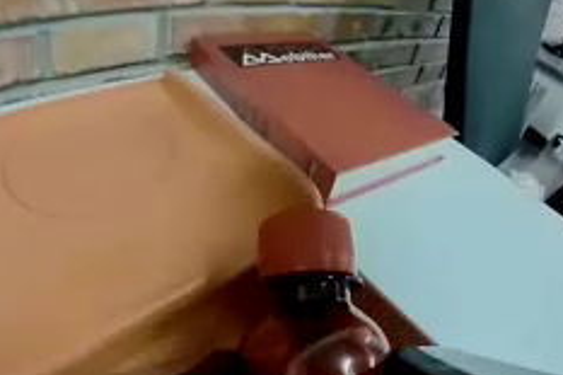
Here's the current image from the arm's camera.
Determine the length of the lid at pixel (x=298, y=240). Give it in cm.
Estimated 2.6 centimeters.

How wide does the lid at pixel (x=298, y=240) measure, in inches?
It measures about 0.7 inches.

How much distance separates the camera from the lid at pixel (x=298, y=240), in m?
Approximately 0.099 meters.

